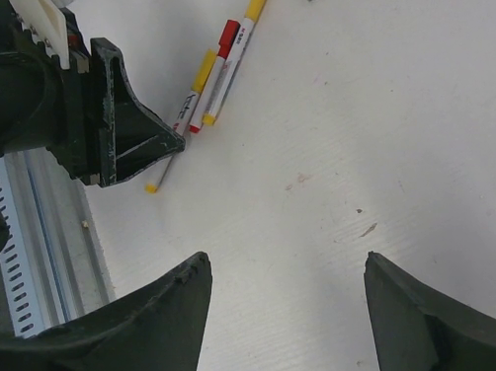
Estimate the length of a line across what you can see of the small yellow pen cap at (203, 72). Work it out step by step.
Real size ≈ 3.8 cm
Endpoints: (196, 90), (213, 51)
Size in pixels = √((213 - 196)² + (90 - 51)²) = 43 px
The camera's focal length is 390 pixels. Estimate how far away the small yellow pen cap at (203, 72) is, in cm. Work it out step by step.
Distance = focal length · real size / size in pixels = 390 · 3.8 / 43 = 34.5 cm
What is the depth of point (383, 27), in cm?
30.9
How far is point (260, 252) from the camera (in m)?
0.314
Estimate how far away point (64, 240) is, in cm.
37.9
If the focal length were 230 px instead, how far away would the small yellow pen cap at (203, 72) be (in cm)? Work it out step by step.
Distance = focal length · real size / size in pixels = 230 · 3.8 / 43 = 20.3 cm
